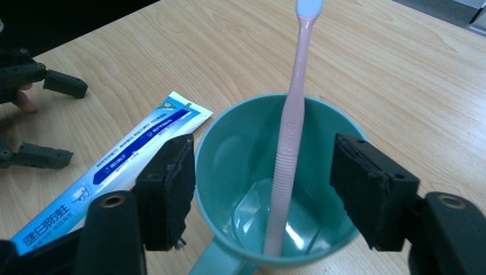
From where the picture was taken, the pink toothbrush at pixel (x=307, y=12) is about 119 millimetres away.
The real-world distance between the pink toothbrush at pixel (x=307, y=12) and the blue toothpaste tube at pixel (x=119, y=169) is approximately 184 millimetres.
